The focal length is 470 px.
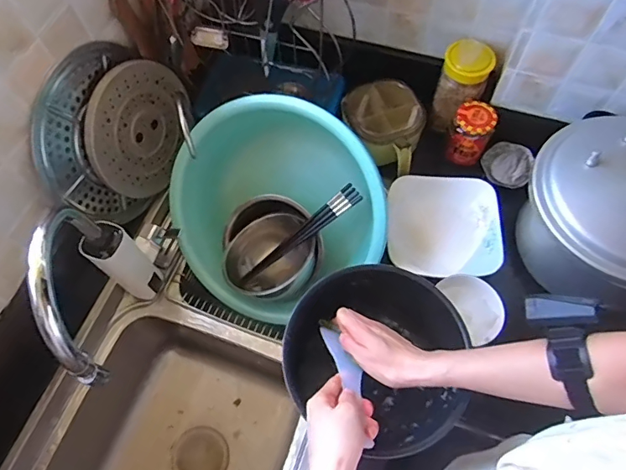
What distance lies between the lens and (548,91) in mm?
749

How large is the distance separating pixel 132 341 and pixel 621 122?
0.94m

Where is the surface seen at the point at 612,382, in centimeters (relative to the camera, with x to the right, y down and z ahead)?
(27.6, 13.5, 42.8)

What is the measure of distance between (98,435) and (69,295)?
311mm

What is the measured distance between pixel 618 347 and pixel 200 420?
752 mm

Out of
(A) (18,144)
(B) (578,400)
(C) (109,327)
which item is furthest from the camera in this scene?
(C) (109,327)

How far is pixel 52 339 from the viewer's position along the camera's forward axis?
47.3 centimetres

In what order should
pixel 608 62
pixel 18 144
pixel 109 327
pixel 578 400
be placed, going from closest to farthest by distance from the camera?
pixel 578 400 → pixel 18 144 → pixel 608 62 → pixel 109 327

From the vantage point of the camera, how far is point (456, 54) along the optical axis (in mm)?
759

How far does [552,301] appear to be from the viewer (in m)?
0.48

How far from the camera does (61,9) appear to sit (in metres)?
0.63

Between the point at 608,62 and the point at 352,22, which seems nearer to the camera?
the point at 608,62

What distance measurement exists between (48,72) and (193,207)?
0.967ft

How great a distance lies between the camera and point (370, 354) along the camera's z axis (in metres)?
0.56

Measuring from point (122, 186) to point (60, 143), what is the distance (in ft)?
0.42

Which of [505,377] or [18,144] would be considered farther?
[18,144]

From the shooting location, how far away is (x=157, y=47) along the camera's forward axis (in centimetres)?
80.7

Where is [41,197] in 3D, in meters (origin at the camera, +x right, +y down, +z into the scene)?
(-0.391, -0.054, 0.671)

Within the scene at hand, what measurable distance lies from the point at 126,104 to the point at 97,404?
22.31 inches

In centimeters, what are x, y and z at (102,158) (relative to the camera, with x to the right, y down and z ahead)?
(-32.5, -11.9, 72.0)

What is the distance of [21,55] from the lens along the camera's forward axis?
58.3 centimetres

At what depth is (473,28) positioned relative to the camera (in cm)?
79.1

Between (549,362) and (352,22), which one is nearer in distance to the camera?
(549,362)
